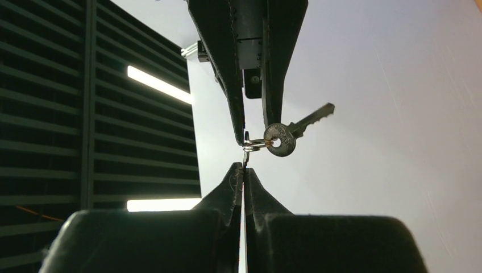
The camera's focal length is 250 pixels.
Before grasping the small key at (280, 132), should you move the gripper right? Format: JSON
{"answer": true}

